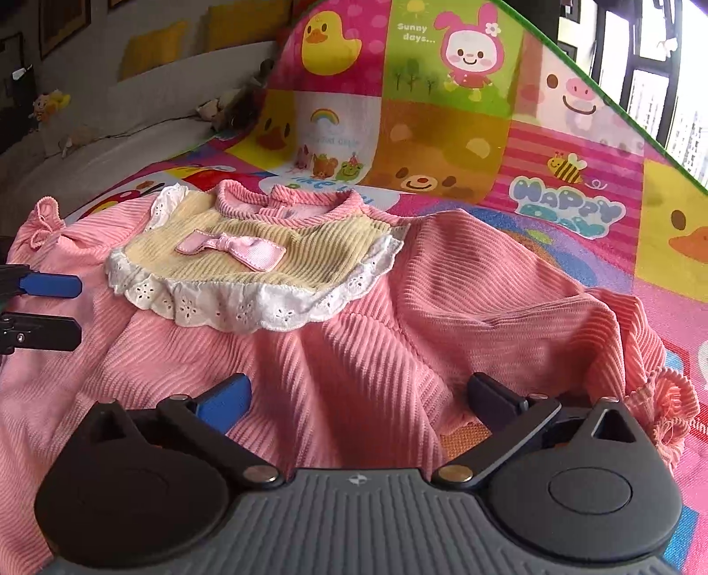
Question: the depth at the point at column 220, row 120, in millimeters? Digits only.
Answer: 680

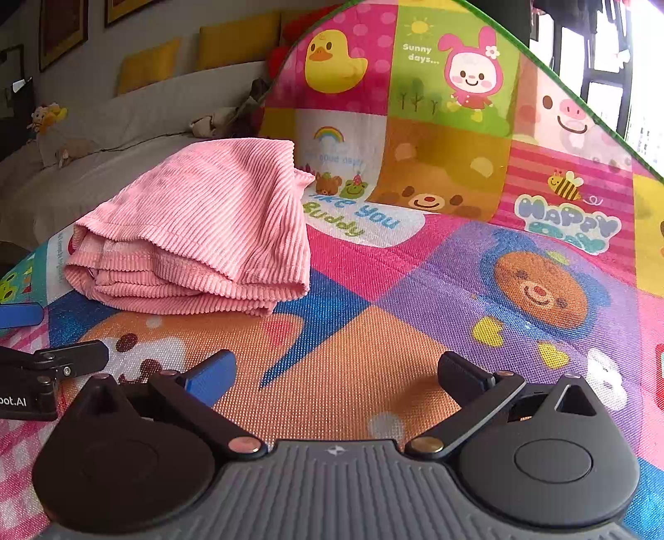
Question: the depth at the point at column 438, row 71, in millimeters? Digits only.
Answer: 359

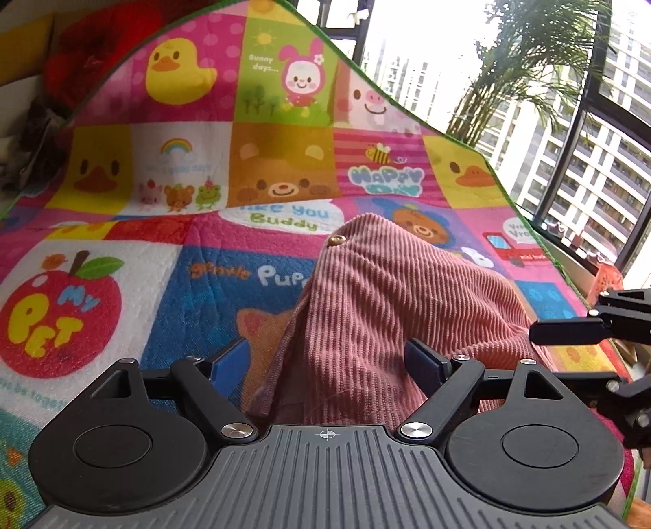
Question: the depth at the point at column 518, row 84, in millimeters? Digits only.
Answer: 1291

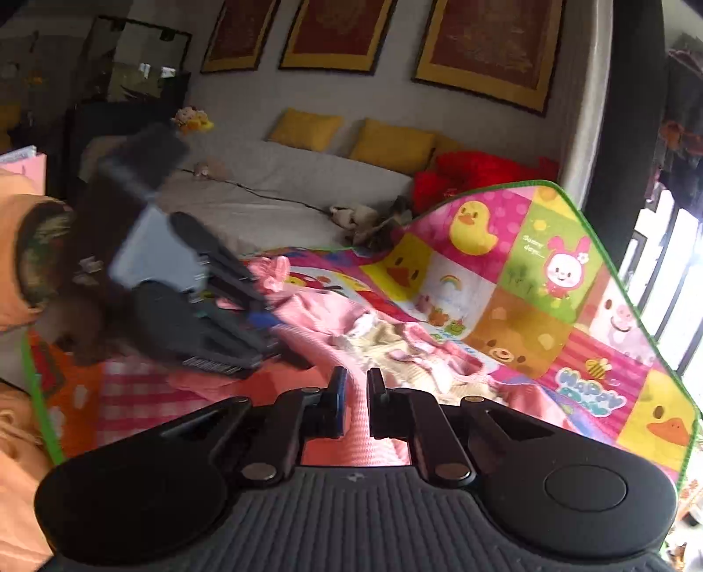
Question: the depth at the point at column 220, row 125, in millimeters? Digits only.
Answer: 1999

